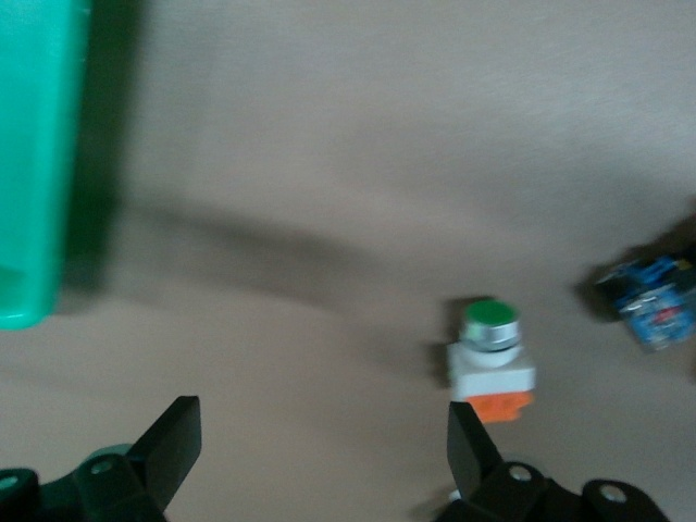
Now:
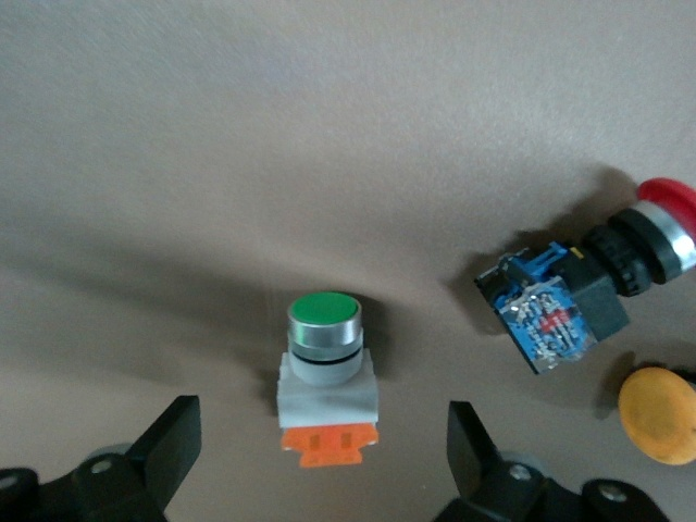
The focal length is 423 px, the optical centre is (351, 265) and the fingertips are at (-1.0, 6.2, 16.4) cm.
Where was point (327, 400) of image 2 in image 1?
[494, 377]
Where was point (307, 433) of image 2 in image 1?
[480, 399]
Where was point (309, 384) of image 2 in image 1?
[481, 366]
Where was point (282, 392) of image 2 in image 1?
[460, 370]
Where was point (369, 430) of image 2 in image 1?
[523, 396]
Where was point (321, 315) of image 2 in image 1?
[491, 319]
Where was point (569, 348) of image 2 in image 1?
[676, 334]
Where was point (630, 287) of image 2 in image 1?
out of view
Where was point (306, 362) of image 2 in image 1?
[478, 351]
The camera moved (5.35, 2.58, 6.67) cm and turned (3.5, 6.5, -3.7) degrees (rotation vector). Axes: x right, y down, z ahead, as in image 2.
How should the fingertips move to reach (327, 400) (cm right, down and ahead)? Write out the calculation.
In image 1: (494, 377)
Lens distortion: small
Corrected for the turn = (494, 377) rotated by (-3.5, -6.5, 3.7) degrees = (436, 409)
Shift in x = 436 - 327 = 109 px
Pixels from centre = 436 - 351 = 85 px
Depth = (focal length * move right - pixels from centre * move ahead) / shift = (423 * 5.35 - 85 * 6.67) / 109 = (2263.05 - 566.95) / 109 = 1696.1 / 109 = 15.6 cm
Right of the camera = (x - centre x) * depth / focal length = (327 - 351) * 15.6 / 423 = -0.9 cm
Down from the camera = (y - centre y) * depth / focal length = (400 - 265) * 15.6 / 423 = 5.0 cm
From the fingertips = (right, down, depth) - fingertips = (-0.9, 5.0, 15.6) - (-1.0, 6.2, 16.4) = (0.1, -1.2, -0.8) cm
Would closing now pinch that exact spot? maybe
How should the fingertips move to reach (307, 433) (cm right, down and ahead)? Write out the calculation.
In image 1: (480, 399)
Lens distortion: small
Corrected for the turn = (480, 399) rotated by (-3.5, -6.5, 3.7) degrees = (422, 431)
Shift in x = 422 - 307 = 115 px
Pixels from centre = 422 - 351 = 71 px
Depth = (focal length * move right - pixels from centre * move ahead) / shift = (423 * 5.35 - 71 * 6.67) / 115 = (2263.05 - 473.57) / 115 = 1789.48 / 115 = 15.6 cm
Right of the camera = (x - centre x) * depth / focal length = (307 - 351) * 15.6 / 423 = -1.6 cm
Down from the camera = (y - centre y) * depth / focal length = (433 - 265) * 15.6 / 423 = 6.2 cm
From the fingertips = (right, down, depth) - fingertips = (-1.6, 6.2, 15.6) - (-1.0, 6.2, 16.4) = (-0.6, 0.0, -0.8) cm
Would closing now pinch that exact spot? yes
